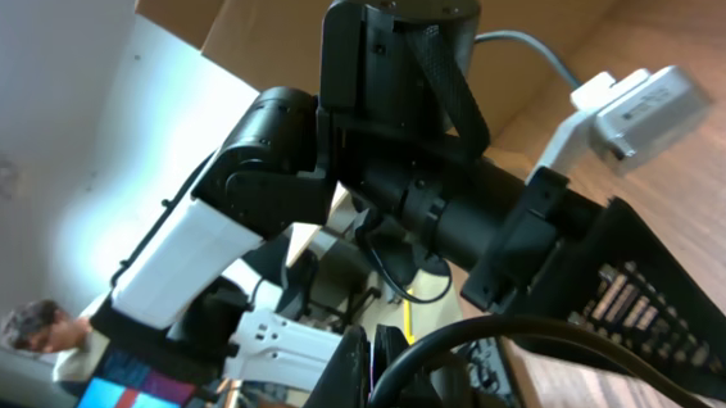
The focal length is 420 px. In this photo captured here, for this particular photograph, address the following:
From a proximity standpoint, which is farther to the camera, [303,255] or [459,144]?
[303,255]

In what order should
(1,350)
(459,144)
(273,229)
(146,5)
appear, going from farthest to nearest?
(1,350) > (146,5) > (273,229) > (459,144)

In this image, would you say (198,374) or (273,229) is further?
(198,374)

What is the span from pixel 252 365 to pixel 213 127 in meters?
2.165

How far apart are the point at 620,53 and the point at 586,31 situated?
133mm

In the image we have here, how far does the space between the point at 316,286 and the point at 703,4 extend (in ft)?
8.667

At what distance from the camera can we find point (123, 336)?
35.3 centimetres

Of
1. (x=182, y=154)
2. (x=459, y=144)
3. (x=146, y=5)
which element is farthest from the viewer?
(x=182, y=154)

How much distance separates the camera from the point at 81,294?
9.934ft

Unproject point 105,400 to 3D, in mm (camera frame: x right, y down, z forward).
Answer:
(-920, 705, 1526)

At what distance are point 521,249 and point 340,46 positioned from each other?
12.1 cm

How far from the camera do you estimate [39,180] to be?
2.583 meters

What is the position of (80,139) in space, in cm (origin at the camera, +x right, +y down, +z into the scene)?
(-163.2, -37.5, 242.8)

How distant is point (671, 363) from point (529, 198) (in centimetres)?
8.0

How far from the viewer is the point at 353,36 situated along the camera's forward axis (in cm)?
18.9

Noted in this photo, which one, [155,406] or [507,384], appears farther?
[155,406]

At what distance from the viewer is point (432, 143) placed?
0.216 m

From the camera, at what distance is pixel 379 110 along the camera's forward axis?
0.674 feet

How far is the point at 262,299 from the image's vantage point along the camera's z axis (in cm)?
294.1

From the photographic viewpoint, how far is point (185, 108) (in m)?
2.308

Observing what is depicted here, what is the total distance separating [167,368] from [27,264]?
10.841ft

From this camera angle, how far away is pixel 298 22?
0.783 m

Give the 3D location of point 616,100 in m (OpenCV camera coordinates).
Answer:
(0.111, -0.045, 0.176)
